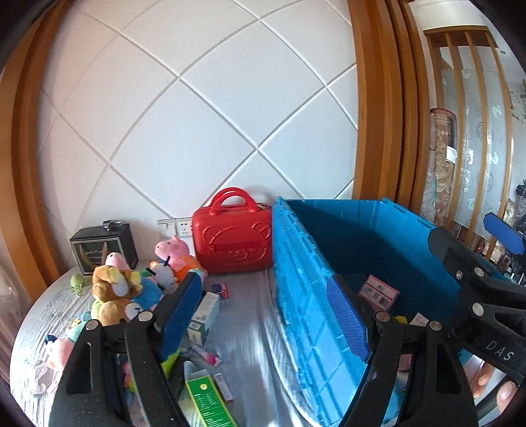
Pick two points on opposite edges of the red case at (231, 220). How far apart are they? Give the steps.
Actual size: about 29.5 cm
Opposite edges: (229, 187), (235, 271)
Size in pixels = sqrt((235 - 229)^2 + (271 - 187)^2) = 84 px
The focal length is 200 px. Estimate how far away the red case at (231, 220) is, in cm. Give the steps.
Distance from the camera = focal length * actual size / size in pixels = 200 * 29.5 / 84 = 70.2 cm
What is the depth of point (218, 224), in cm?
62.9
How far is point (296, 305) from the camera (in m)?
0.322
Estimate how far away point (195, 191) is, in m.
0.727
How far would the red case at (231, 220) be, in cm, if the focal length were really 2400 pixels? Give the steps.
Distance from the camera = focal length * actual size / size in pixels = 2400 * 29.5 / 84 = 842.9 cm
